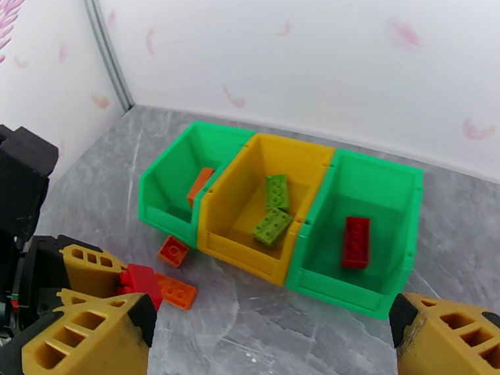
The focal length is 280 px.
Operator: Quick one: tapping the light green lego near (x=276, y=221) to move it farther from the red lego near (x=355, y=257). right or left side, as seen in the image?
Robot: right
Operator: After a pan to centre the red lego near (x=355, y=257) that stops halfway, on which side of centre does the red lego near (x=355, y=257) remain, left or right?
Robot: right
